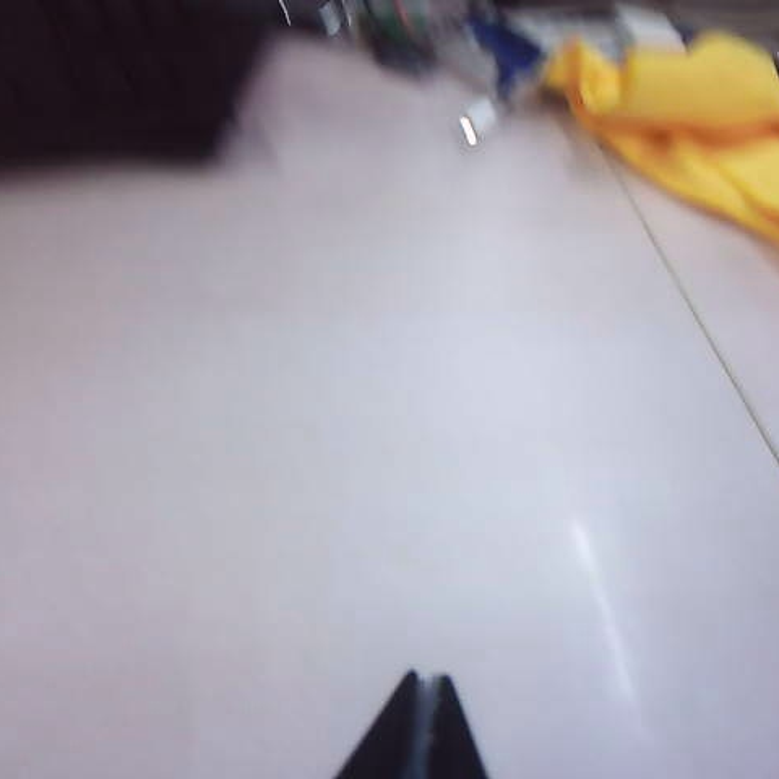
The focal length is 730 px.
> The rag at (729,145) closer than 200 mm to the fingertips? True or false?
False
